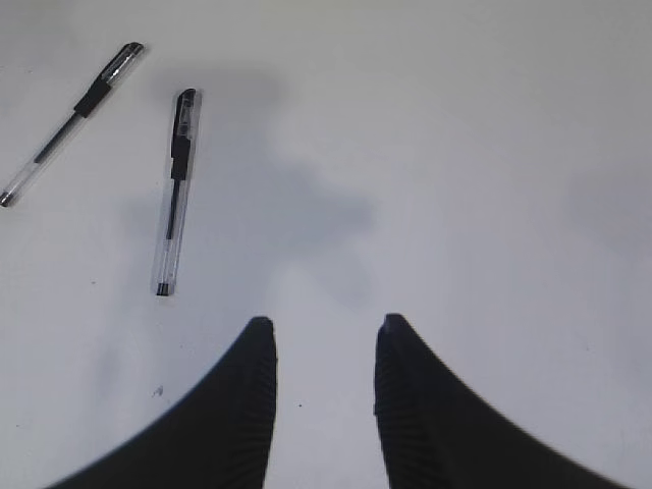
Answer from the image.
Prompt: The pens @ 175,187 from the surface at 404,215, distance? Answer in a sentence.
Response: The actual distance between the pens @ 175,187 and the surface at 404,215 is close to 6.5 inches.

Prompt: Not the pixel distance, the real one: how far is the surface at 175,359 from the surface at 43,210? Answer in a sentence.
Response: Between the surface at 175,359 and the surface at 43,210, the distance is 5.5 inches.

Prompt: Depth to the pens @ 175,187, please. Answer in a sentence.
Response: The camera depth at the pens @ 175,187 is 14.1 inches.

